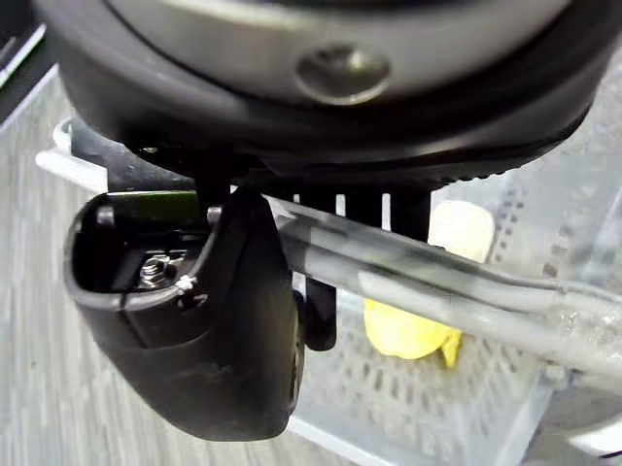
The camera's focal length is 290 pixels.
Q1. Work out how far point (468, 307) is from the camera's viewpoint. Report lengths in cm.
A1. 7.5 cm

Q2. Looking at this photo, what's the depth of point (336, 29) in cm?
A2. 3.9 cm

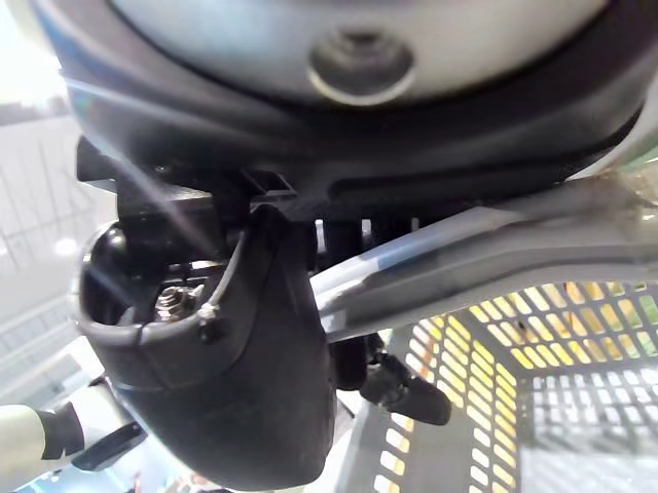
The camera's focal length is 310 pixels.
Q3. Work out how far point (507, 403) is from the camera's viewpoint. Report lengths in cm.
A3. 29.6 cm

Q4. Looking at this photo, what's the depth of point (494, 234) in cm?
A4. 7.3 cm

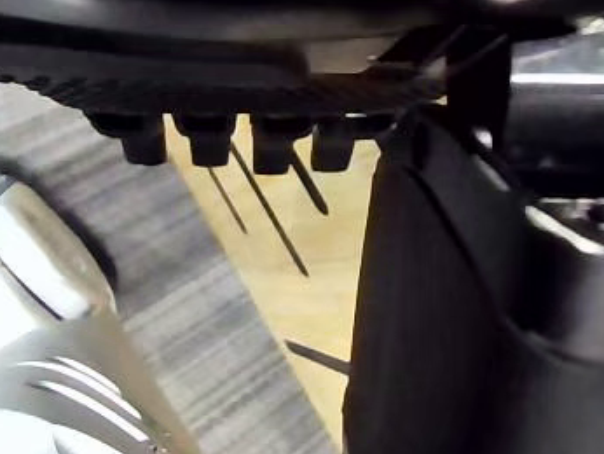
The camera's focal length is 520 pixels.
Q5. Work out how far point (449, 103) is from the camera's viewpoint. Report lengths in cm.
A5. 6.8 cm

Q6. Looking at this photo, what's the depth of point (311, 7) in cm?
A6. 4.8 cm

